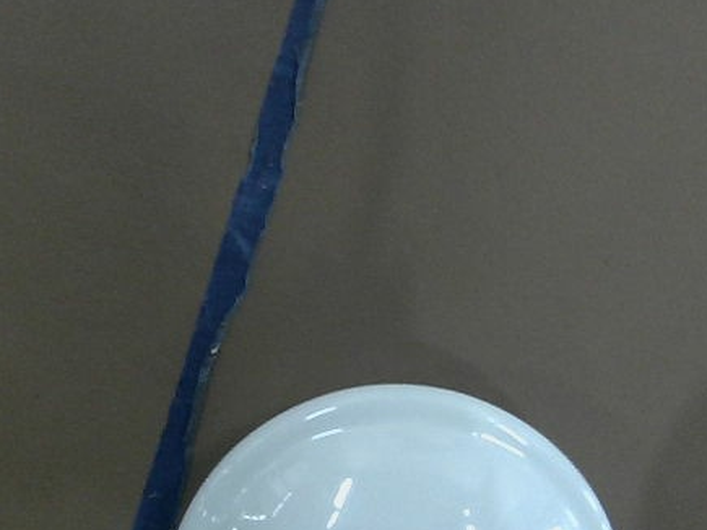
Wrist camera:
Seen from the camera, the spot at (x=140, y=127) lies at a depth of 18.7 centimeters.
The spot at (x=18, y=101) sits 18.7 centimeters from the camera.
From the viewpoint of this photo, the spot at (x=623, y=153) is 19.0 centimeters away.
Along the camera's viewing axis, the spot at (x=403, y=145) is 18.9 centimeters out.
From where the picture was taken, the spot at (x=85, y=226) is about 18.6 centimeters away.
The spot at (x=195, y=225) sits 18.7 centimeters from the camera.
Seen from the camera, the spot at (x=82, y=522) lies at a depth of 18.5 centimeters.
